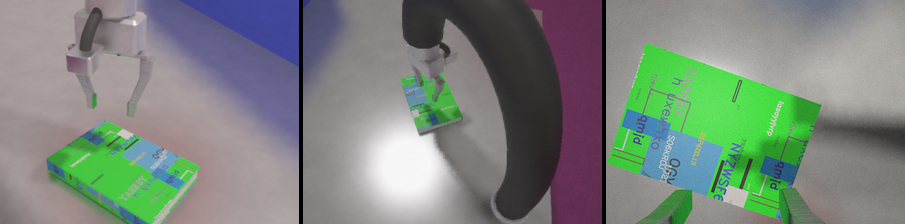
Seen from the camera, the book at pixel [712, 131] lies at a depth of 0.160 m.
The 3D distance between pixel [709, 189] and pixel [772, 5] comes to 0.218 m.
The photo places pixel [812, 11] at a depth of 0.180 m.
Comparing how far pixel [623, 160] and pixel [878, 184] are from the camera, the nearer is pixel [623, 160].
The depth at pixel [855, 18] is 0.182 m.
The photo places pixel [772, 5] at a depth of 0.179 m.
In camera coordinates, pixel [709, 189] has a depth of 0.162 m.
